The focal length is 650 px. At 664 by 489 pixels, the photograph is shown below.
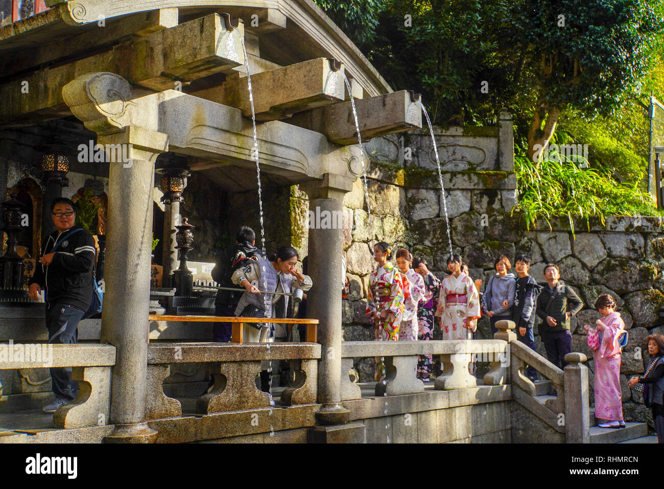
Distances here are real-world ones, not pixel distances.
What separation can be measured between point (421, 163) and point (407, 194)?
675 millimetres

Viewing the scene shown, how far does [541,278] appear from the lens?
11.7 meters

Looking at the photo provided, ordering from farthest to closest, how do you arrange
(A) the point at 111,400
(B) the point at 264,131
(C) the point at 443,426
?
1. (C) the point at 443,426
2. (B) the point at 264,131
3. (A) the point at 111,400

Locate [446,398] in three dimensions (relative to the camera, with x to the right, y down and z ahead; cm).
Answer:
(135, 181, 769)

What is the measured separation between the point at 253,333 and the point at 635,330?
8140mm

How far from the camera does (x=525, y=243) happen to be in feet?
38.7

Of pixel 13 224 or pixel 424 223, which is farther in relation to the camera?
pixel 424 223

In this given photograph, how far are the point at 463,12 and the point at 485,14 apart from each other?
0.51 meters

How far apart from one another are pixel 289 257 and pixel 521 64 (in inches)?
359

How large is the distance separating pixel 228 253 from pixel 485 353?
3.62 m

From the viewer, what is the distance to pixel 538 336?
11.5m

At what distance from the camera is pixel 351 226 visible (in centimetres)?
1024

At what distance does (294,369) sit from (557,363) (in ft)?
16.6

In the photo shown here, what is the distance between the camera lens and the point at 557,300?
9.69m

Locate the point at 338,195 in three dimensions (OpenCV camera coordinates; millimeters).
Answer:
(68, -519, 6941)

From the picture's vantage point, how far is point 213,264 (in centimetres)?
923

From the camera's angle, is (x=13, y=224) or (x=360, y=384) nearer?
(x=13, y=224)

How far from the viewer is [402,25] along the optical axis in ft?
43.3

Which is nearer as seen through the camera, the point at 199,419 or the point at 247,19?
the point at 199,419

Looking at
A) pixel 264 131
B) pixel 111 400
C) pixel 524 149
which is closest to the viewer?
pixel 111 400

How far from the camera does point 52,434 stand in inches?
179

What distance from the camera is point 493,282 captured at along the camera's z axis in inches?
391

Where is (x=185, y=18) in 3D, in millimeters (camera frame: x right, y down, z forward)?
(-1370, -2111, 6113)
